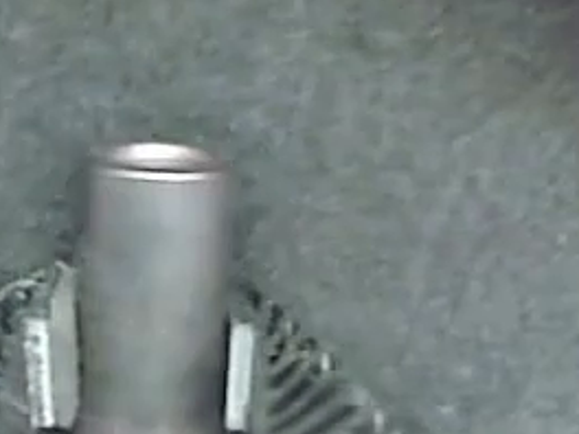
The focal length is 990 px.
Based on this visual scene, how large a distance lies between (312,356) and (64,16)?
0.187 feet

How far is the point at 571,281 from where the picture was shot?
0.142 meters

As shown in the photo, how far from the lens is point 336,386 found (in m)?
0.109

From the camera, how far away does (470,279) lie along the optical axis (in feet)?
0.467

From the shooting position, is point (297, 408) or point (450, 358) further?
point (450, 358)

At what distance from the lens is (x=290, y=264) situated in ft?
0.464

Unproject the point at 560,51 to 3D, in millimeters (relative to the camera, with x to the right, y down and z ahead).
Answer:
(36, -22, 135)

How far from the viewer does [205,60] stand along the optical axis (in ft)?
0.438

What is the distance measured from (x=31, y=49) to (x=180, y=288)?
41 mm

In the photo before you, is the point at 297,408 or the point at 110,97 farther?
the point at 110,97

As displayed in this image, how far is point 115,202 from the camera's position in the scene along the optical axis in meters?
0.114

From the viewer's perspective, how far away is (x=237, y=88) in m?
0.135

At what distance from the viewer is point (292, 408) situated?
0.348ft

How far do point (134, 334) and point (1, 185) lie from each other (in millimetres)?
35

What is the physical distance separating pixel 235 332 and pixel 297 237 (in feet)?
0.076

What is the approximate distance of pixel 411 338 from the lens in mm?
144

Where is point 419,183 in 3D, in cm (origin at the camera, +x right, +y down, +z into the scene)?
(1.8, -0.5, 13.9)

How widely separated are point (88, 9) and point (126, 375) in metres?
0.049

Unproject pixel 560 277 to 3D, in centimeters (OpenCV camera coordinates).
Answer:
(3.7, 0.8, 14.2)

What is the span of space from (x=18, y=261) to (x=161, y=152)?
1.47 inches
